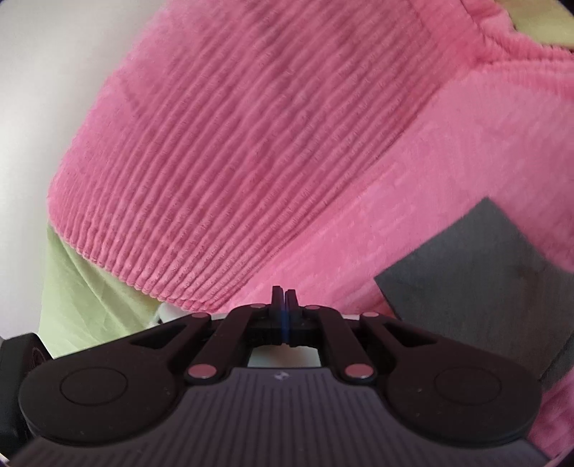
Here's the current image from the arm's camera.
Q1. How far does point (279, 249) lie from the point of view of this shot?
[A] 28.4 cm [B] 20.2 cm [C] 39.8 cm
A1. [C] 39.8 cm

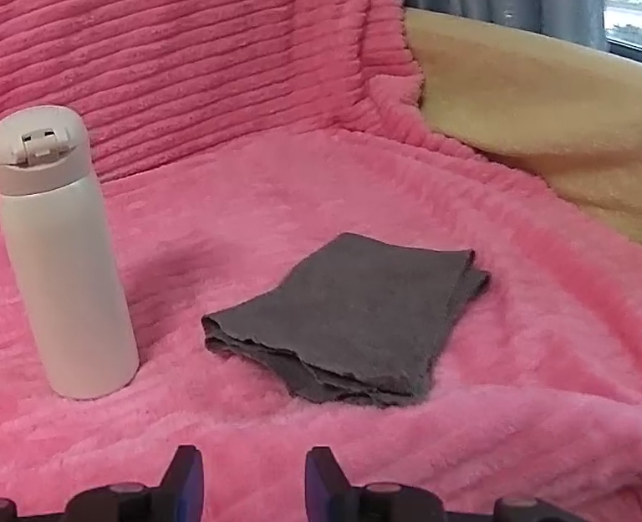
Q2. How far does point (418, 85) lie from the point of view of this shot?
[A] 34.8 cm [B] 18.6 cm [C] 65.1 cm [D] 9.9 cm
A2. [C] 65.1 cm

